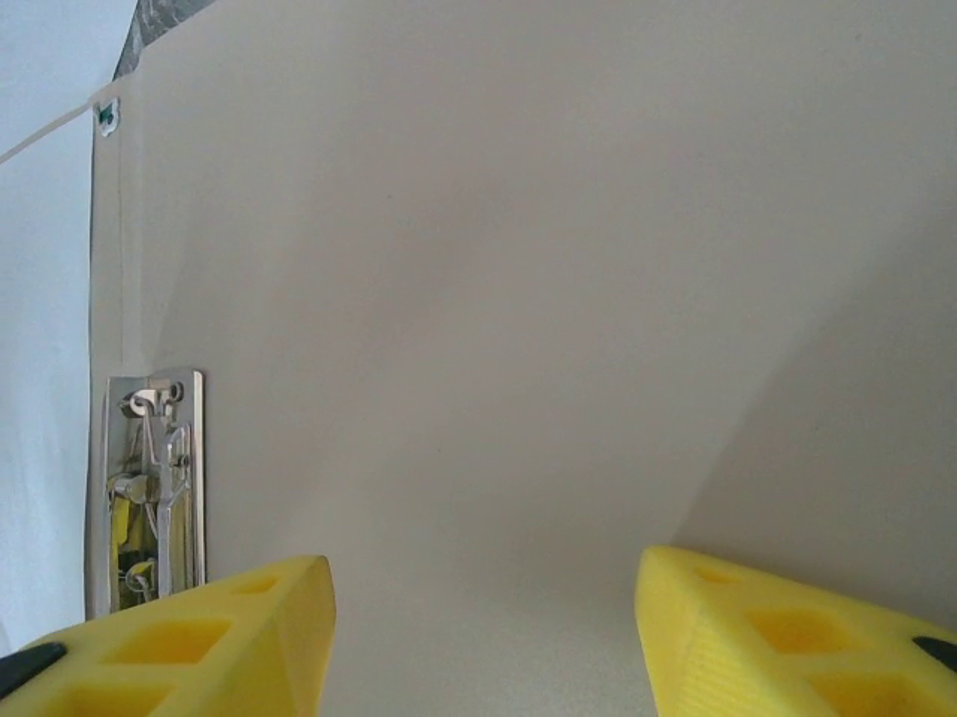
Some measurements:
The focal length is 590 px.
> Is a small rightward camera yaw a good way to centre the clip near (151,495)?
No.
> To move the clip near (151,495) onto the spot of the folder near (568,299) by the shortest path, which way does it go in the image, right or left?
Right.
